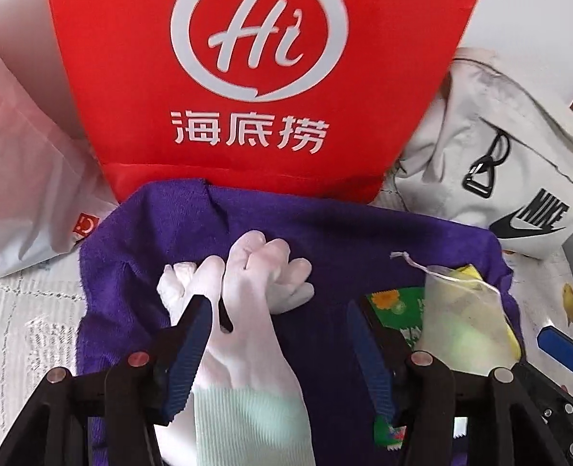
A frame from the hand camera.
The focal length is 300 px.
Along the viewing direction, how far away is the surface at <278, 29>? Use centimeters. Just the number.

11.4

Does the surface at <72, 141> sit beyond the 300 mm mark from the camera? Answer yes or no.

no

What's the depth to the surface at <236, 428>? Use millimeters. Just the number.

120

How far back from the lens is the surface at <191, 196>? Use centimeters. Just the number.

20.2

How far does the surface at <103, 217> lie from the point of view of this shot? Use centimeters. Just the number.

21.2

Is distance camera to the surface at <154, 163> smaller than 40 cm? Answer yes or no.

yes

